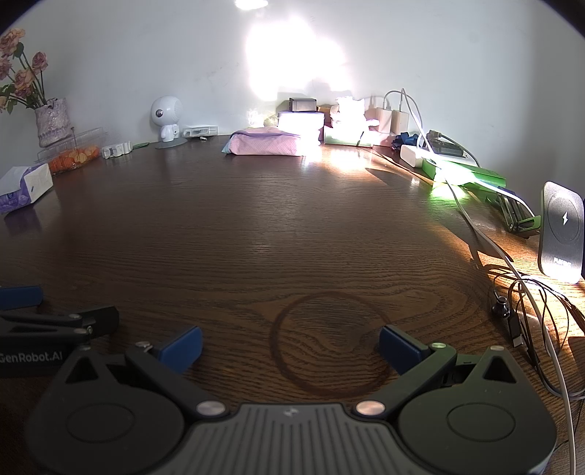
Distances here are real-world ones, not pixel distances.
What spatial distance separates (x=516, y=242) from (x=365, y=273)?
220mm

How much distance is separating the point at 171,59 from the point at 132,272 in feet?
2.108

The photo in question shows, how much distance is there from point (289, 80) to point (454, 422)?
26.68 inches

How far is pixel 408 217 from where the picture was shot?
273 millimetres

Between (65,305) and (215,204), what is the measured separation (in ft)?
0.628

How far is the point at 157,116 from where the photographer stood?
507 mm

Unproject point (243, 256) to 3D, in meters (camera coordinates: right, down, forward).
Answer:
(-0.038, -0.007, 0.216)

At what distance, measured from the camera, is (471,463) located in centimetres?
3.1

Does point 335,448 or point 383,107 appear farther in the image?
point 383,107

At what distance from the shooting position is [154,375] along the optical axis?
67mm

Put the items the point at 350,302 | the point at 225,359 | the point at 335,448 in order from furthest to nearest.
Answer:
the point at 350,302 > the point at 225,359 > the point at 335,448

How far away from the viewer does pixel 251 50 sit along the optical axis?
1.606ft

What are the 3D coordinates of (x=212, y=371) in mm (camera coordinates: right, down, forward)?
(-43, 58, 136)

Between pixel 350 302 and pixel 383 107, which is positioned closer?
pixel 350 302

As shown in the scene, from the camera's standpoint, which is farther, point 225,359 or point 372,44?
point 372,44

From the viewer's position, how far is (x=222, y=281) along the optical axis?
0.194 m

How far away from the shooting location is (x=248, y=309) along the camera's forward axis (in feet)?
0.565

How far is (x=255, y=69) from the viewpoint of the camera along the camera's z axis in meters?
0.522

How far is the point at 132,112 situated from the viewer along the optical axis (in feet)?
1.949

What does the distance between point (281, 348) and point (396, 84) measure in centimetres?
63.6

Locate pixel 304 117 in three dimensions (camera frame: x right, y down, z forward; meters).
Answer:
(0.027, -0.314, 0.516)

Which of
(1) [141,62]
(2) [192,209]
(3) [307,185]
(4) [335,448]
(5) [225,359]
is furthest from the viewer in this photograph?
(1) [141,62]

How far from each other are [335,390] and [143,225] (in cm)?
25.0
